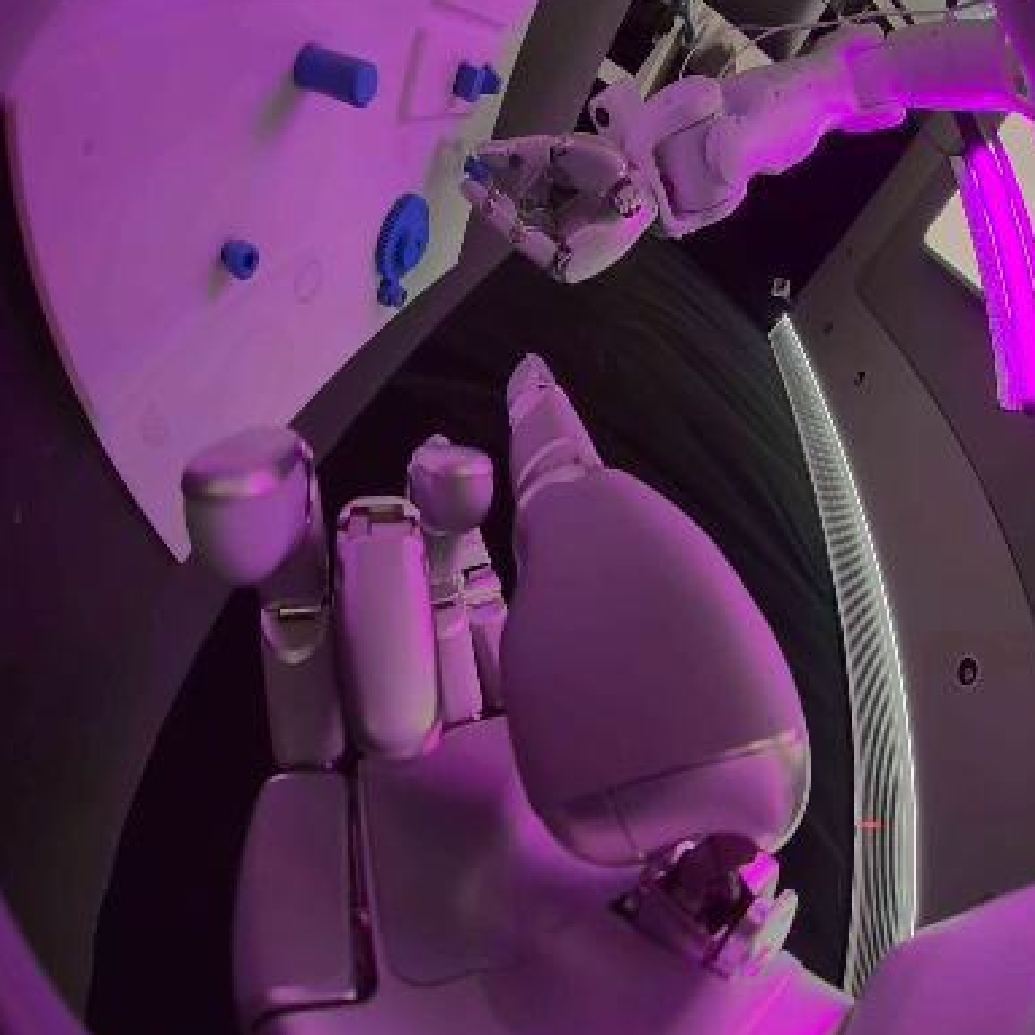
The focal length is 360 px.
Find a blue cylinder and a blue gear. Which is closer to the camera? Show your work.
Blue cylinder: pixel (241, 257), depth: about 10.8 cm
Blue gear: pixel (402, 243), depth: about 25.2 cm
Depths: 10.8 < 25.2
Closer to the camera: blue cylinder
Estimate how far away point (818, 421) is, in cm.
202.5
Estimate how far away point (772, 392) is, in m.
2.12
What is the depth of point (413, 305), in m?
0.37
